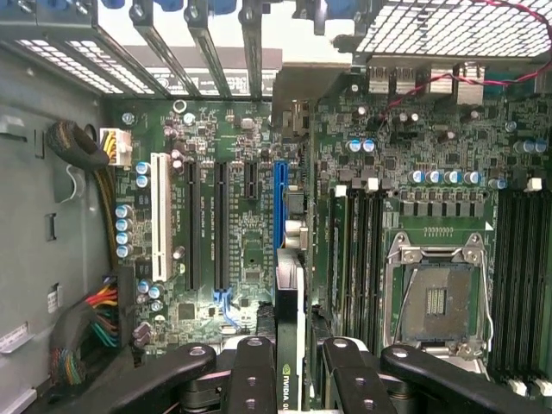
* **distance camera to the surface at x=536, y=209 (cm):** 24.4
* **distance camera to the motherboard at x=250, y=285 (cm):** 24.5
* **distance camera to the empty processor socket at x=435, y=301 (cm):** 24.9
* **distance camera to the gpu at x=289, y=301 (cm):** 12.7
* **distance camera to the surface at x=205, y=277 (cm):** 24.3
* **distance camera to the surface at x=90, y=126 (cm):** 21.7
